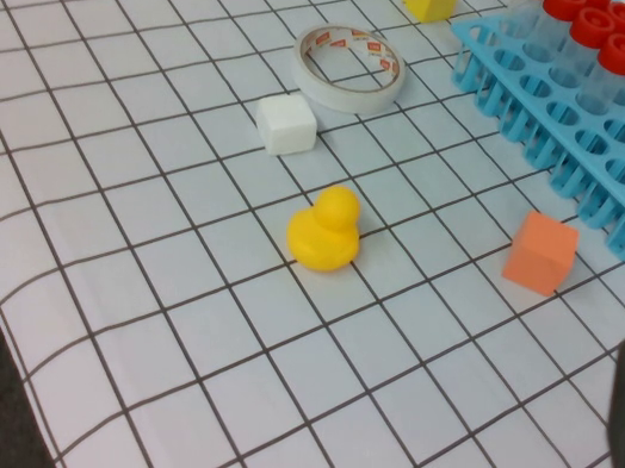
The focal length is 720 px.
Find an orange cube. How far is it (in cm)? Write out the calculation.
Pixel: (539, 251)
Edges: (526, 287), (558, 222)
Size in the image = √((558 - 526)² + (287 - 222)²) = 72 px
Actual size ≈ 4.9 cm
Depth = focal length · actual size / size in the image = 720 · 4.9 / 72 = 49.0 cm
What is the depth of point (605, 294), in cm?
50.2
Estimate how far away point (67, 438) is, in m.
0.36
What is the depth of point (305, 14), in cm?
65.1
